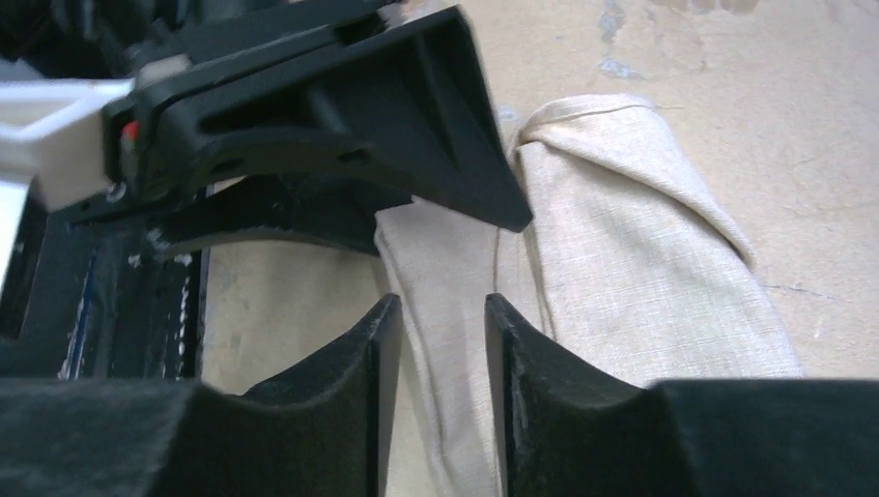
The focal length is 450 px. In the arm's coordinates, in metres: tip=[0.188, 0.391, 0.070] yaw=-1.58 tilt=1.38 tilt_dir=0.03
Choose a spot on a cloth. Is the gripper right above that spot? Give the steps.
Cloth: pixel (624, 274)
Where the gripper would land: (470, 349)
Error right in the image ~ 0.070 m
Error up in the image ~ 0.028 m
Image right, in the arm's axes = (cos(yaw), sin(yaw)) = (cos(-1.58), sin(-1.58)) = (-0.009, -1.000)
Image up, in the arm's axes = (-sin(yaw), cos(yaw)) = (1.000, -0.009)
Move = error right * image right + error up * image up = 0.070 * (-0.009, -1.000) + 0.028 * (1.000, -0.009) = (0.027, -0.070) m
Goal = tip + move = (0.188, 0.391) + (0.027, -0.070) = (0.215, 0.321) m
Length of the move = sqrt(0.027**2 + (-0.070)**2) = 0.075 m
Lined up (within 0.02 m)? 0.075 >= 0.02, so no
